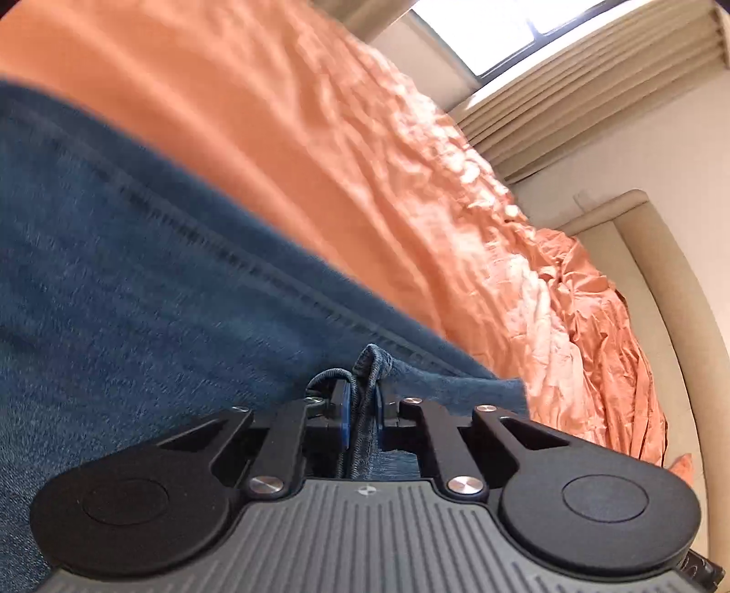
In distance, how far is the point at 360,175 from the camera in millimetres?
284

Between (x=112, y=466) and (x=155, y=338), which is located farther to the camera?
(x=155, y=338)

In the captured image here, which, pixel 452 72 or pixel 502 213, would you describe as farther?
pixel 452 72

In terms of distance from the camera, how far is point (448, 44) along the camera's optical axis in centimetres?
119.4

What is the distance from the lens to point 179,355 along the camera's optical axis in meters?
0.115

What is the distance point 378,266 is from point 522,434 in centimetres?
18.7

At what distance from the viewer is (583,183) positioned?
142.8 cm

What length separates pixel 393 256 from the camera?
26.8 cm

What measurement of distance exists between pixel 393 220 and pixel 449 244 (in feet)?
0.403

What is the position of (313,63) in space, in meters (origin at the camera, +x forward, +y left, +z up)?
(0.327, 0.064, 0.287)

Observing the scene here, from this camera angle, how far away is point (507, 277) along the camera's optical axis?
49.4 centimetres

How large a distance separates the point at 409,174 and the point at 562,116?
4.806 ft

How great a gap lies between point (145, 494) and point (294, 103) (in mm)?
306

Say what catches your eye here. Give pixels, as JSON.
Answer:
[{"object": "beige headboard", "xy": [666, 283]}]

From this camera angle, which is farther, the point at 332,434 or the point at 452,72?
the point at 452,72

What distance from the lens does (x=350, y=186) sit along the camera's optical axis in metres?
0.252

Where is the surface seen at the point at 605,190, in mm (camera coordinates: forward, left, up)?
(1320, -1192, 566)

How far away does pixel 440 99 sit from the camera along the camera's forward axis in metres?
1.346
